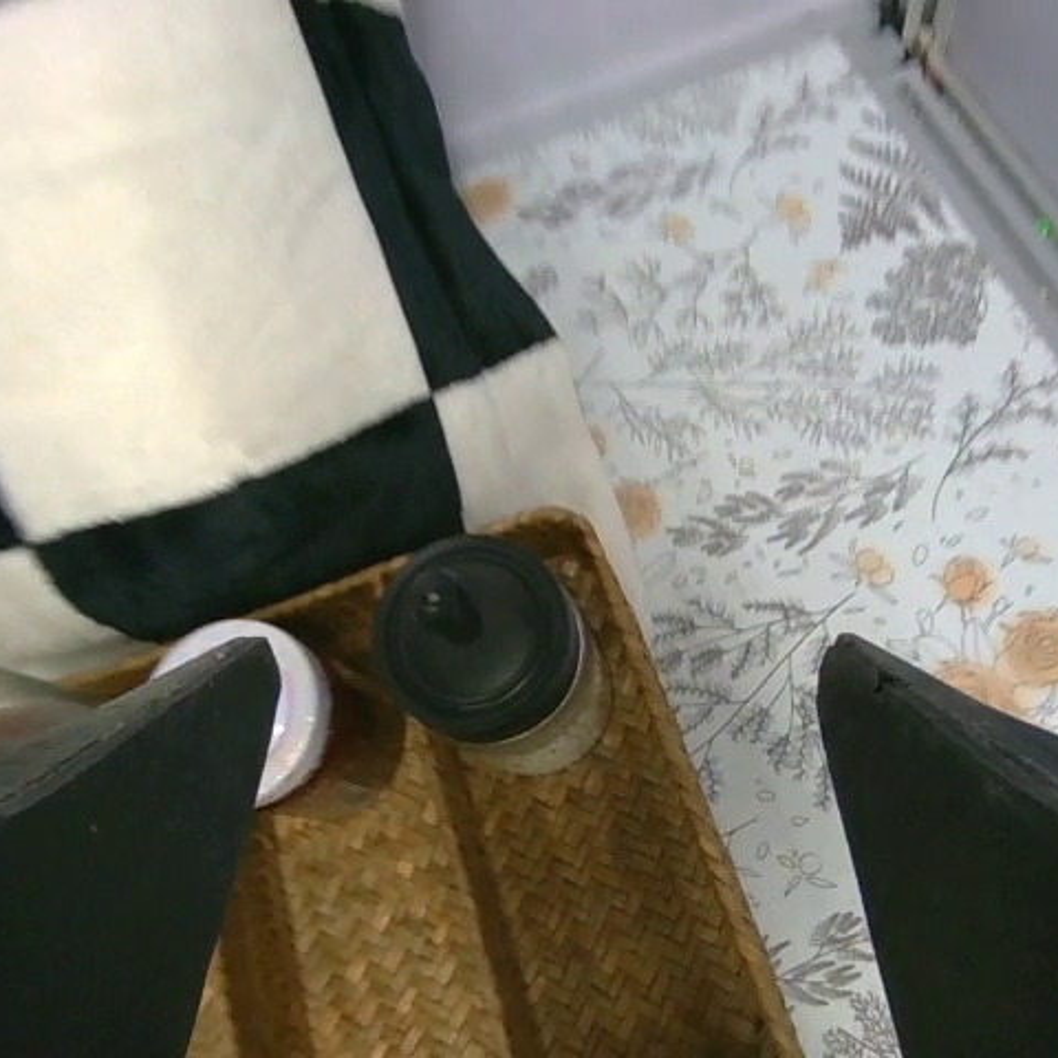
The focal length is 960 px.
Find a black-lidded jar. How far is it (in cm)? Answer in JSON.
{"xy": [488, 662], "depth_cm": 28.5}
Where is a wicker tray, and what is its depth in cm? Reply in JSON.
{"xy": [508, 915], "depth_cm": 36.1}
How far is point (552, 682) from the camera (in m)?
0.292
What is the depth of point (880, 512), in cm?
40.7
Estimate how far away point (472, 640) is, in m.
0.286
